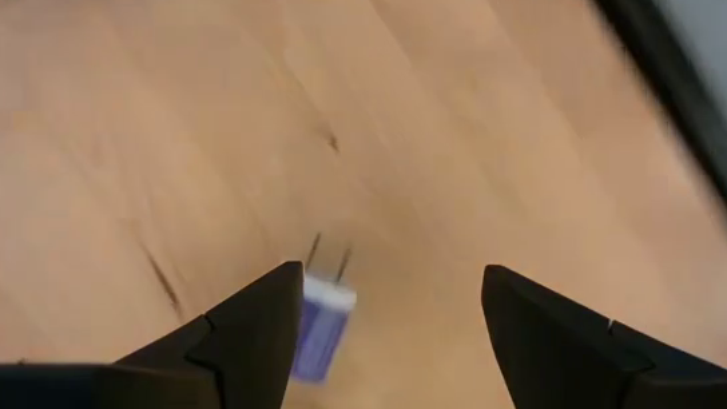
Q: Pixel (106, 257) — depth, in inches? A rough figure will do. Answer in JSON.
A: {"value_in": 6}
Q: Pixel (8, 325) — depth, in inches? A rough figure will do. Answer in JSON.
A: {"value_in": 6}
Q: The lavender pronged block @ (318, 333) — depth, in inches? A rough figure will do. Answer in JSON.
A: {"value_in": 6}
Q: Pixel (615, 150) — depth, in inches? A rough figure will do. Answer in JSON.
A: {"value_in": 8}
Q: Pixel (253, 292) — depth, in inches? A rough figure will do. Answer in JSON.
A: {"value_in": 3}
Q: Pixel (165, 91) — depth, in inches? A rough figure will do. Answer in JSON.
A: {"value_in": 7}
